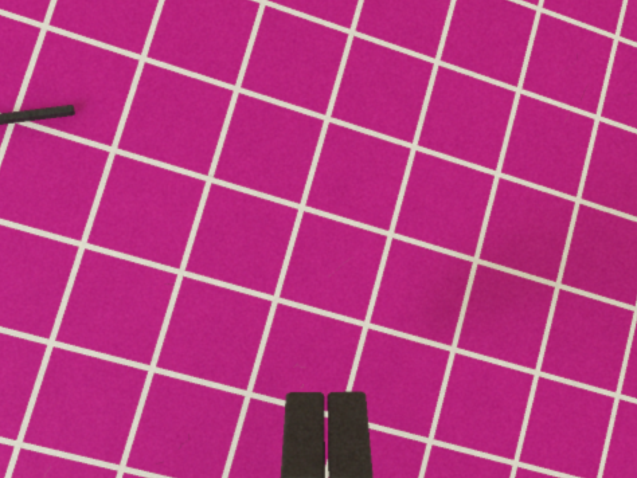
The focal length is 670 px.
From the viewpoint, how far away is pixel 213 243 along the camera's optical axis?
0.639 feet

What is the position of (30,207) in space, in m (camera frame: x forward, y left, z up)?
(0.187, 0.080, 0.009)

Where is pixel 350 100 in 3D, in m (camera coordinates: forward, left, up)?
(0.205, -0.010, 0.042)

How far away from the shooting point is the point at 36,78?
0.19m

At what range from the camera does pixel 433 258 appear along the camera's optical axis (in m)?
0.21

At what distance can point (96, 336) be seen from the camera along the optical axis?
0.616 feet

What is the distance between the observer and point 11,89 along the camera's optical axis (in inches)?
7.42

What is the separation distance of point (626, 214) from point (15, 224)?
0.19 meters

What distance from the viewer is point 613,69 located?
0.22 meters

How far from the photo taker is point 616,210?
8.54 inches

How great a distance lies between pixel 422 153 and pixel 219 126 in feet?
0.20

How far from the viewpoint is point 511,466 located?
0.20m

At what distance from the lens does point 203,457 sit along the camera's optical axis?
0.19m

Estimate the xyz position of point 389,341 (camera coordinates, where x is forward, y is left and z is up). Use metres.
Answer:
(0.202, -0.021, -0.031)
